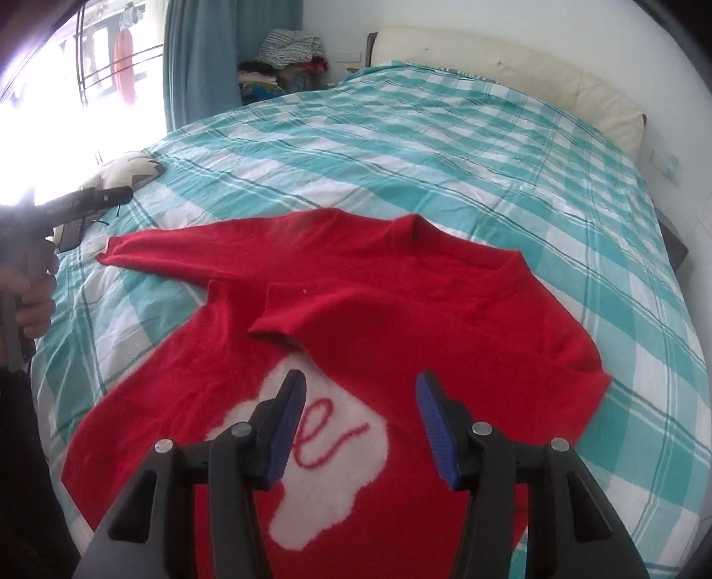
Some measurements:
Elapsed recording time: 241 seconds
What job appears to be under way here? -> Someone seems to be folding a sweater on a bed using hand-held grippers.
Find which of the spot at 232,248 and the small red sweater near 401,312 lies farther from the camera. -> spot at 232,248
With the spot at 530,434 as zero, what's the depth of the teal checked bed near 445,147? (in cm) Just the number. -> 43.1
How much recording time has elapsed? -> 241 seconds
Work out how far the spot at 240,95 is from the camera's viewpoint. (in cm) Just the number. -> 136.0
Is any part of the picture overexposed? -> Yes, the window area at the upper left is washed out to white.
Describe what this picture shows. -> A red sweater with a white patch lies on a bed with a teal and white checked cover, with one sleeve folded across it, black gripper jaws in front and another hand-held device at the left.
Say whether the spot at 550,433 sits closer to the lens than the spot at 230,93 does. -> yes
